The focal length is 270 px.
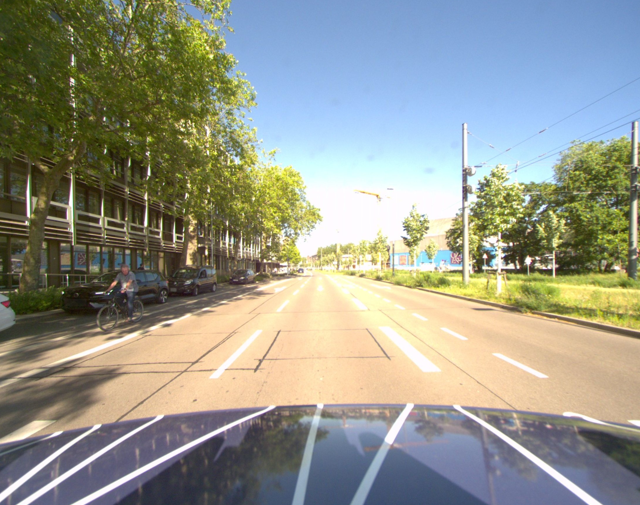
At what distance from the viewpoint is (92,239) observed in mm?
18992

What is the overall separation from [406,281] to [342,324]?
12.9m

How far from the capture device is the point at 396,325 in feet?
24.2

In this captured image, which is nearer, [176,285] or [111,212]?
[176,285]

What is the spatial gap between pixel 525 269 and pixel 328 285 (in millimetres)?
43318

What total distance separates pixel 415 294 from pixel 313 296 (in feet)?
18.6

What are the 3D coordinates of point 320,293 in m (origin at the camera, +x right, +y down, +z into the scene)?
(0.02, 2.62, 16.64)

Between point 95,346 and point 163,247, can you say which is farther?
point 163,247

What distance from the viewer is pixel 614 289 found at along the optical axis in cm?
1439

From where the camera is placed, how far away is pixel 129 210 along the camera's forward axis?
24699mm

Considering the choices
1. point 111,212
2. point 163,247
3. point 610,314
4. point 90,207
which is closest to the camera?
point 610,314

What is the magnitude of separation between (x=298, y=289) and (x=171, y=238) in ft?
63.1

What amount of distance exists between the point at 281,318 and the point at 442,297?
835 cm

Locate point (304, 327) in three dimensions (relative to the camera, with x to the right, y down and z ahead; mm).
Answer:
(-439, 2148, 7421)

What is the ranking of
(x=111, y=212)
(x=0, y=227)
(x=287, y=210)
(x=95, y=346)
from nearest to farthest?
(x=95, y=346) < (x=0, y=227) < (x=111, y=212) < (x=287, y=210)

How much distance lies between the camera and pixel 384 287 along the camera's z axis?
20.1 meters

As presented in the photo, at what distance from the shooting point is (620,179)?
103 ft

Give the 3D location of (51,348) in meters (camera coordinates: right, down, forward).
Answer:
(-6.30, 2.26, 6.13)

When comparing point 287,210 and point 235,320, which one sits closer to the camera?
point 235,320

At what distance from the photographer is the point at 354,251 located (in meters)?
50.2

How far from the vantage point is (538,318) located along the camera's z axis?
727cm

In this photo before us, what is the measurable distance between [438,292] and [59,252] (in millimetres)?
23875

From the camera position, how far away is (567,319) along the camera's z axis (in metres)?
6.92
